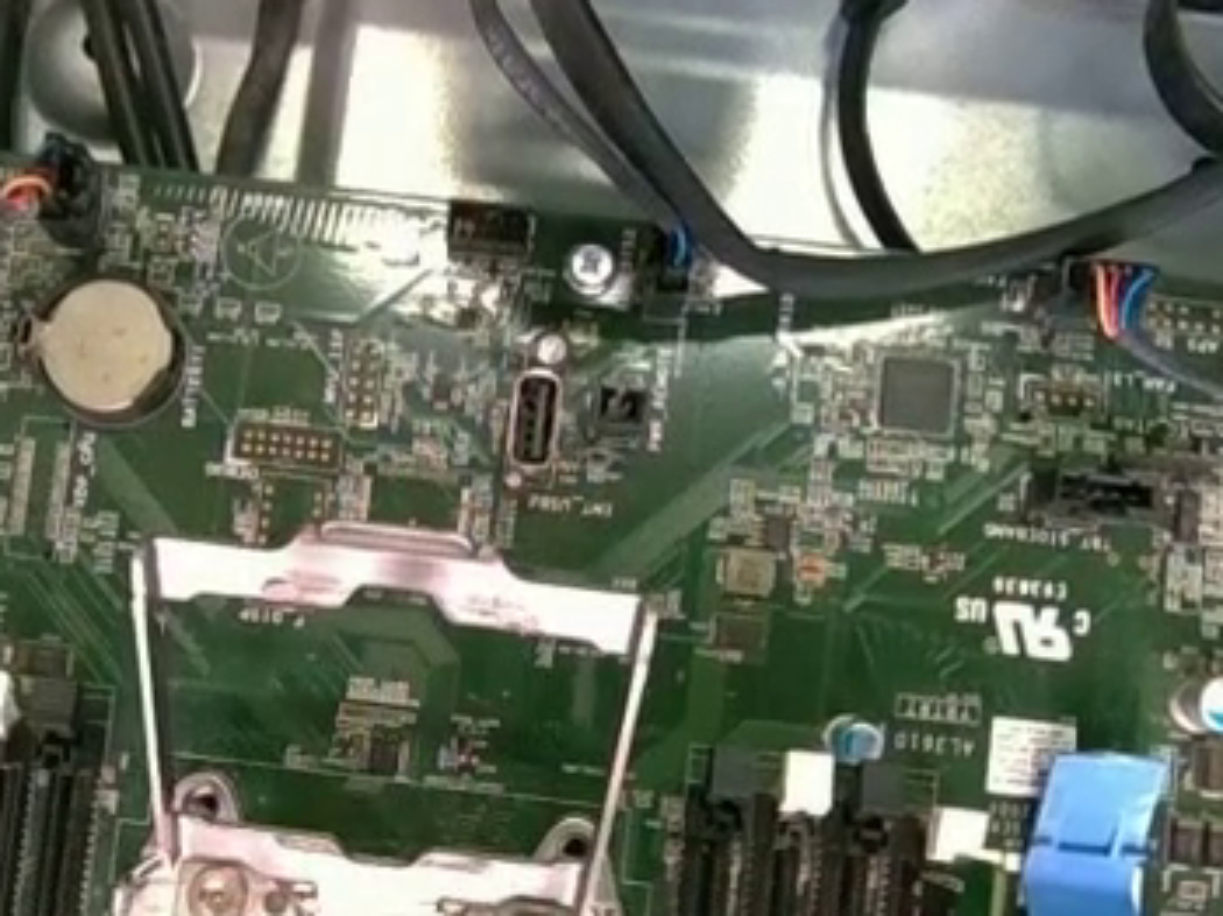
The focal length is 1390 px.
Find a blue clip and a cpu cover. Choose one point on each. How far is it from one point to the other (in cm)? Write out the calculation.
Blue clip: at (1098, 854), depth ≈ 20.1 cm
Cpu cover: at (396, 578), depth ≈ 20.6 cm
Offset in the image plane ≈ 11.0 cm
Depth offset = 20.6 - 20.1 = 0.5 cm
Straight-line distance = √(offset in the image plane² + depth offset²) = √(11.0² + 0.5²) = 11.0 cm
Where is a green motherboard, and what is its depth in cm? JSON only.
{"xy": [917, 620], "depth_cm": 20.8}
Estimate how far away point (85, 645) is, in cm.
20.9
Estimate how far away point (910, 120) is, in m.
0.228
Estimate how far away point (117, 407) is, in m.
0.207
